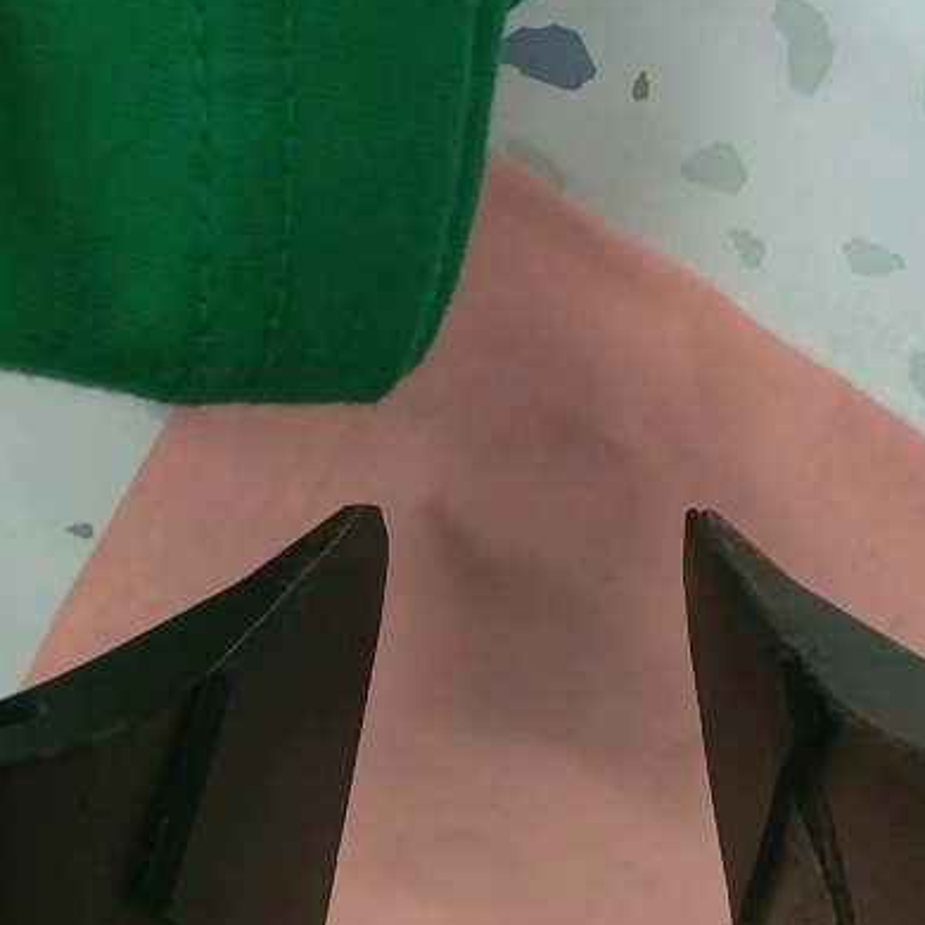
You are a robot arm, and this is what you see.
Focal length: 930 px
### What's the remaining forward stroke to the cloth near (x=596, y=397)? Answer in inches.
1.3 inches.

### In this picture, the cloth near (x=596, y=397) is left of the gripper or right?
Easy: right.

